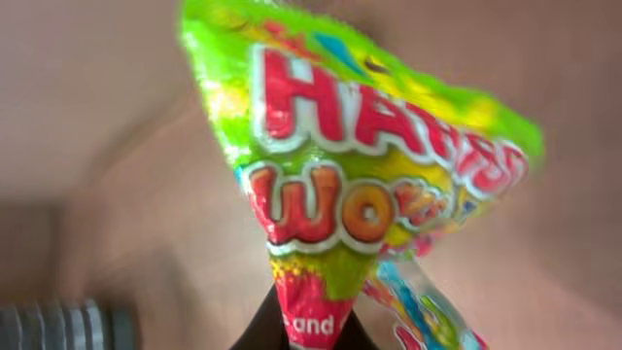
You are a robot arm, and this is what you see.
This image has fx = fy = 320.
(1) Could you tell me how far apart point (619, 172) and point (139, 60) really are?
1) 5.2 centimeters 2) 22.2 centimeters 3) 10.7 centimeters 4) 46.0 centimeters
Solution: 4)
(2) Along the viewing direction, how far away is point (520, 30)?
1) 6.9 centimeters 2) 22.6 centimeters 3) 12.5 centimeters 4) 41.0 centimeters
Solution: 2)
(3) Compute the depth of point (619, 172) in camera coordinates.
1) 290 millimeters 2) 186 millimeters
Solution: 2)
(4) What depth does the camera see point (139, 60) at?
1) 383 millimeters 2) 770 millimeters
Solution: 1)
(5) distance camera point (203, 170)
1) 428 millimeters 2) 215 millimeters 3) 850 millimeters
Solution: 1)
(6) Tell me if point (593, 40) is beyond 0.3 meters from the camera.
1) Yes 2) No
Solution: 2)
